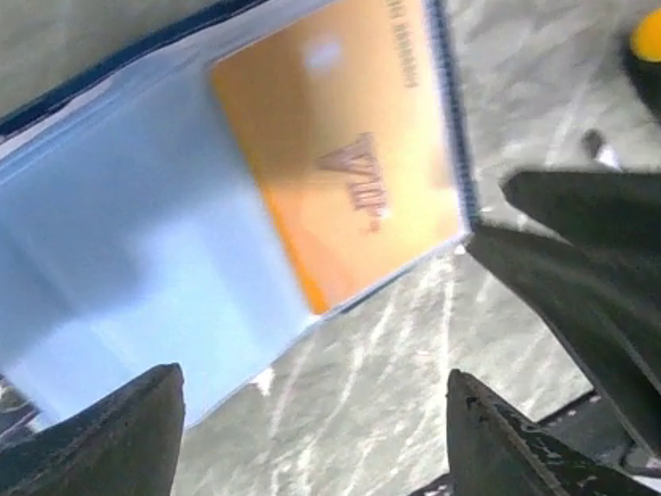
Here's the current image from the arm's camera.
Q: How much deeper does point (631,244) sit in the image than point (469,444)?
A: 5.1 cm
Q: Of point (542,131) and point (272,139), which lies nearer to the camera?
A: point (272,139)
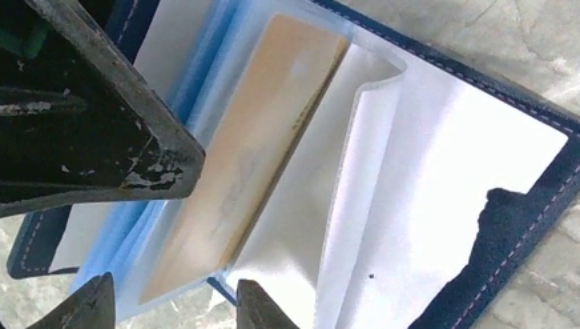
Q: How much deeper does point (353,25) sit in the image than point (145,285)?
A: 2.4 cm
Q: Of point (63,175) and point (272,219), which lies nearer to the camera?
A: point (63,175)
